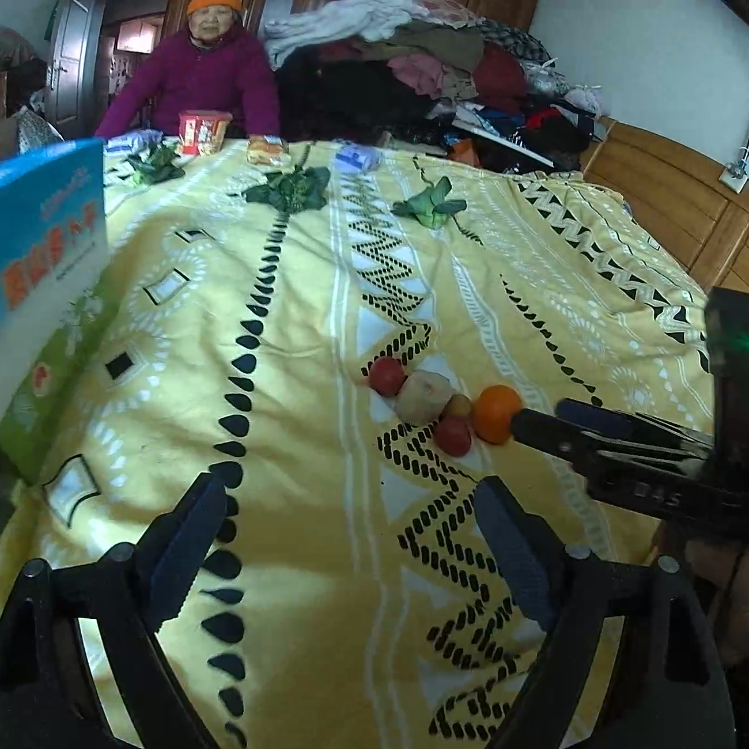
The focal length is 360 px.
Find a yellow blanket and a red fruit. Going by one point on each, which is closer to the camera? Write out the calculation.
Yellow blanket: pixel (348, 612), depth ≈ 13.6 cm
Red fruit: pixel (387, 378), depth ≈ 25.4 cm
Depths: 13.6 < 25.4
Answer: yellow blanket
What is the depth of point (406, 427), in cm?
24.2
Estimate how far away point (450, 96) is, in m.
0.96
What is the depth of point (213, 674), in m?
0.10
